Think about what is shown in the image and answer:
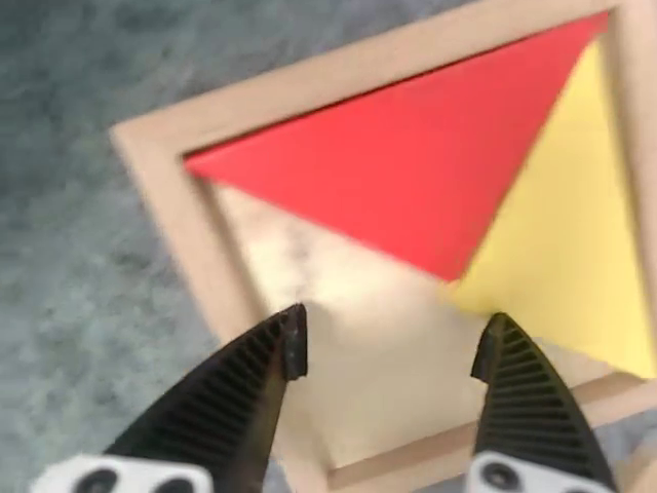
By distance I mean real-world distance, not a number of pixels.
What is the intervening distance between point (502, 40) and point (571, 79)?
21mm

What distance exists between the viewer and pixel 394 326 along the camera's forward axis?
5.05 inches

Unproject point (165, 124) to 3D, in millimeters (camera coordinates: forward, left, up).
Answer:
(101, 34, 25)

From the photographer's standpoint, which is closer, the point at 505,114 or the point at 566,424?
the point at 566,424

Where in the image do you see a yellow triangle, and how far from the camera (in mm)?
[575,258], 123 mm

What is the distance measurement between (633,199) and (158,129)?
0.117 meters

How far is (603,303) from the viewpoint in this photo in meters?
0.128

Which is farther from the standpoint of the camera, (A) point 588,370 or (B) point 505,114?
(A) point 588,370

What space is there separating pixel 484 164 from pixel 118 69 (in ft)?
0.285

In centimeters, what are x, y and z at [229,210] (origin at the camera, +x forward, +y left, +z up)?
(11.4, 2.3, 0.8)

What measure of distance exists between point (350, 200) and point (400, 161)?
1.5 cm

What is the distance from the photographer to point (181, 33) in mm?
103

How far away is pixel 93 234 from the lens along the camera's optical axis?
4.51 inches

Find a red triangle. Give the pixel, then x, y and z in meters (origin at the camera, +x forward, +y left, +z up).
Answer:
(411, 175), at (0.111, -0.021, 0.016)

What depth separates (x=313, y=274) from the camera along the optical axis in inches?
4.77

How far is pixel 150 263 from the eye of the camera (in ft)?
0.387

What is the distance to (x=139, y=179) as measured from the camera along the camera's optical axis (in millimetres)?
104

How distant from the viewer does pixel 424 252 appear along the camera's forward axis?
0.118 m

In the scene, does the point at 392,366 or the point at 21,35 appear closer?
the point at 21,35
